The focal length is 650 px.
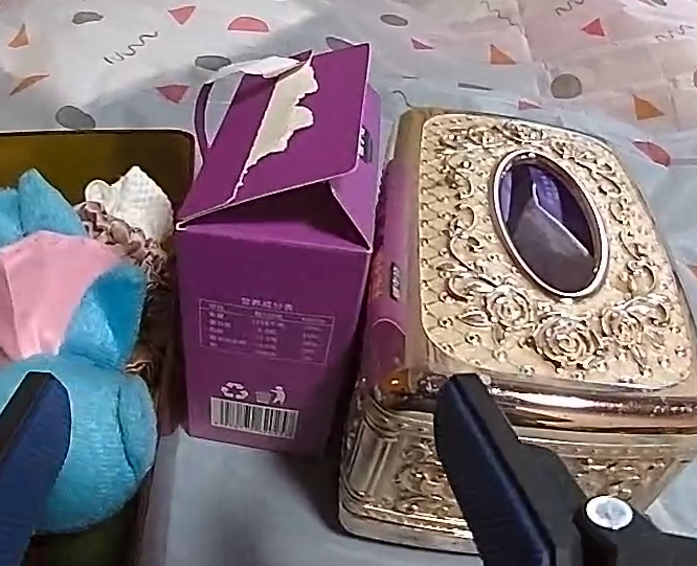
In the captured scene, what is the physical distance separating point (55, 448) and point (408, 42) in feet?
1.950

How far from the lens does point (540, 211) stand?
0.777 ft

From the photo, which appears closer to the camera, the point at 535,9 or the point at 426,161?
the point at 426,161

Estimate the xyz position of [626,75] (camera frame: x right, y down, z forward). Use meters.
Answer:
(0.264, -0.182, 0.537)

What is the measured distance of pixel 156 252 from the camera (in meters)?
0.277

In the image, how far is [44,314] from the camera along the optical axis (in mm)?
207

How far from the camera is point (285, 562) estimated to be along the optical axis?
0.753 feet

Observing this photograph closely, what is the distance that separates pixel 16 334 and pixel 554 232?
0.197 metres

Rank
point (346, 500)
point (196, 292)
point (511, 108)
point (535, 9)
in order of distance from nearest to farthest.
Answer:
point (196, 292) → point (346, 500) → point (511, 108) → point (535, 9)

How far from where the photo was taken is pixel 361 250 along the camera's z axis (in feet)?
0.622

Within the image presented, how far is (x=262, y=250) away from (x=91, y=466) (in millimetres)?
84

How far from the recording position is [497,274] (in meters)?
0.205

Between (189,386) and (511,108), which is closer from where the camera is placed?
(189,386)

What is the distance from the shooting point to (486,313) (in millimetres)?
195

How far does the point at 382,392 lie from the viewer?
18.6 centimetres

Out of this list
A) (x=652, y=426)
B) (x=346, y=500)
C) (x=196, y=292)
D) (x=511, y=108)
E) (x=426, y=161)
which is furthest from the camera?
(x=511, y=108)

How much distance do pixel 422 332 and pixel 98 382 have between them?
3.95 inches

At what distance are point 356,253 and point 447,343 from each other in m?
0.038

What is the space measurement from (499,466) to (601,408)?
0.102m

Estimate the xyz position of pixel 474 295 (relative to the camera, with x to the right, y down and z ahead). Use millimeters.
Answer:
(40, 4, 199)

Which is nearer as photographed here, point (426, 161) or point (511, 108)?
point (426, 161)

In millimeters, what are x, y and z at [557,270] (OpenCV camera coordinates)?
(71, -3, 212)

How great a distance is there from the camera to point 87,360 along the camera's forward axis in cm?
20.1
